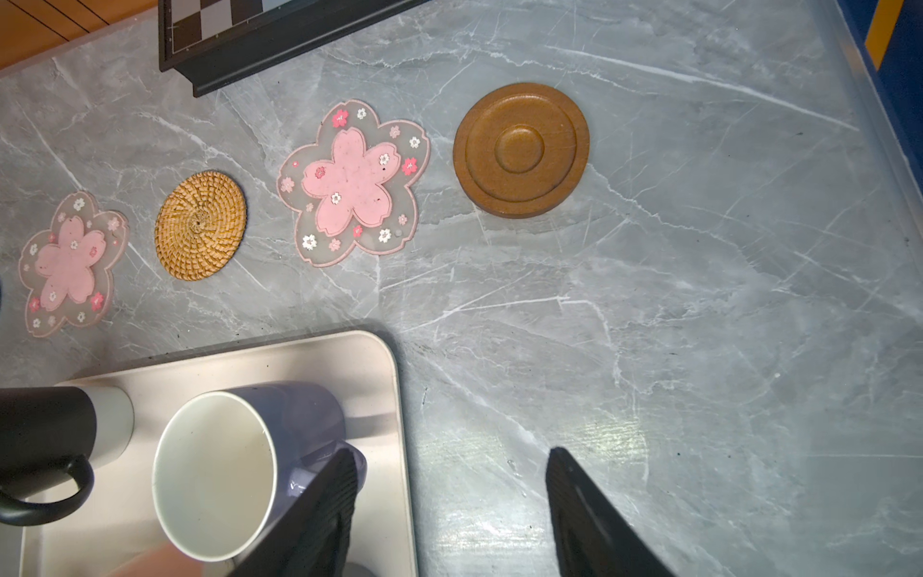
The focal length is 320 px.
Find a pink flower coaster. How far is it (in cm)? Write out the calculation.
Position in the image: (347, 177)
Edges: (337, 262), (364, 103)
Size in the image = √((364 − 337)² + (262 − 103)²) = 161 px
True size ≈ 14.7 cm
Depth = focal length × true size / size in the image = 320 × 14.7 / 161 = 29.2 cm
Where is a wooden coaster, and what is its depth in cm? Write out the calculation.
Position in the image: (520, 153)
Edges: (453, 150), (588, 150)
Size in the image = 588 − 453 = 135 px
True size ≈ 10.9 cm
Depth = focal length × true size / size in the image = 320 × 10.9 / 135 = 25.8 cm
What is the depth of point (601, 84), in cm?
27.1
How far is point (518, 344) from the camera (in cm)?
25.1
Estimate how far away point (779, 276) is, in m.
0.223
